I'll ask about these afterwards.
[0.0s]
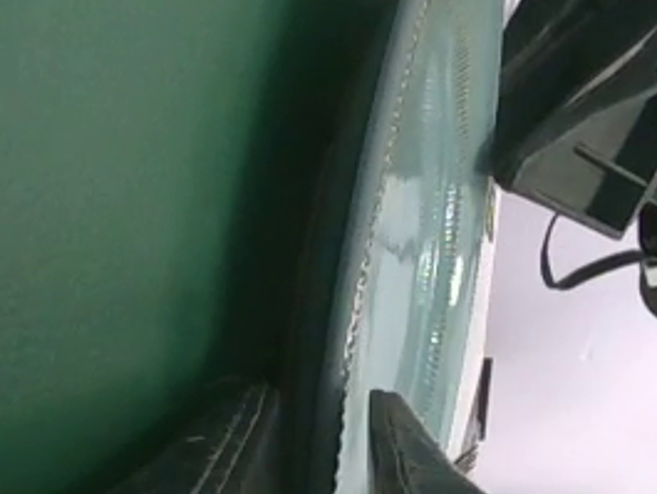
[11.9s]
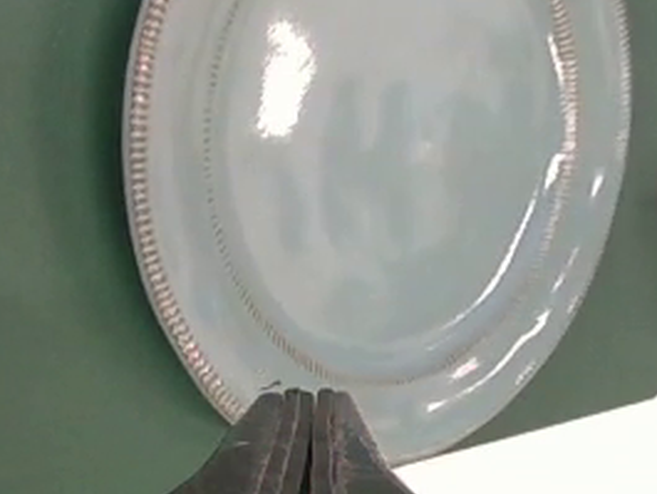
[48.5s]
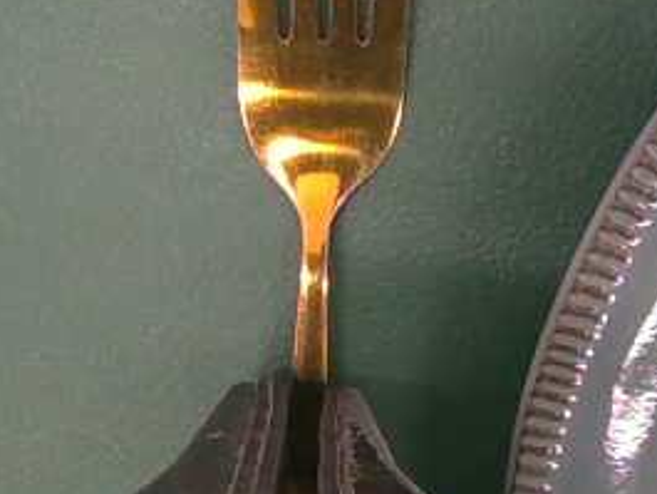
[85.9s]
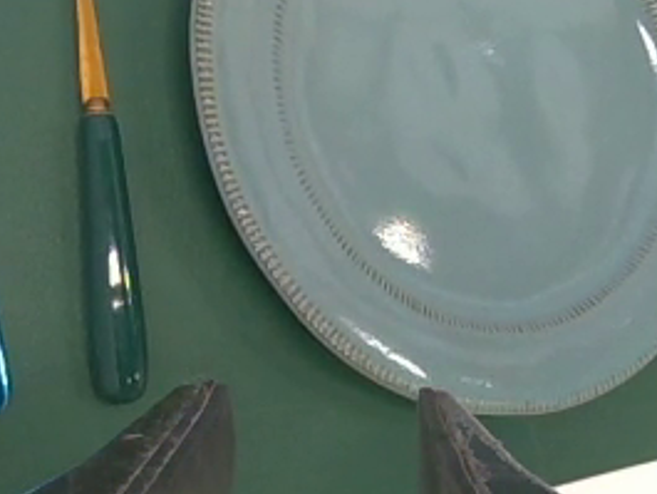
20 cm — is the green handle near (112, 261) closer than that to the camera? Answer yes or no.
no
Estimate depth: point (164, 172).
29.3 cm
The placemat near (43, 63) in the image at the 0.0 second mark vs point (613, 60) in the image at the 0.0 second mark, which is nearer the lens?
the placemat near (43, 63) in the image at the 0.0 second mark
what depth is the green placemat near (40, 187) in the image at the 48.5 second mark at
15.3 cm
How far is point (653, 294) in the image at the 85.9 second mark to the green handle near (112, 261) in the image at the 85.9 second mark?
19.5 cm
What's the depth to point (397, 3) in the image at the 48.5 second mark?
13.5 cm
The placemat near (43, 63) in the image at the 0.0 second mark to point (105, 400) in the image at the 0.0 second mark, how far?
4.5 cm
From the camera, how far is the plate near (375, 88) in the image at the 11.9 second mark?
31.1 cm
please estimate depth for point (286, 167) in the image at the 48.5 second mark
13.8 cm
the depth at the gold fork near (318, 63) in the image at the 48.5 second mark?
13.7 cm
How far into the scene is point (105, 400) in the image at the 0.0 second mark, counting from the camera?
12.1 cm
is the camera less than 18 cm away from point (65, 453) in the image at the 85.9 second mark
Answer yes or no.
no
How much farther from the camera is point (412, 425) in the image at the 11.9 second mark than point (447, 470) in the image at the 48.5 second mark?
19.1 cm
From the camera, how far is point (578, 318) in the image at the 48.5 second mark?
12.4 cm
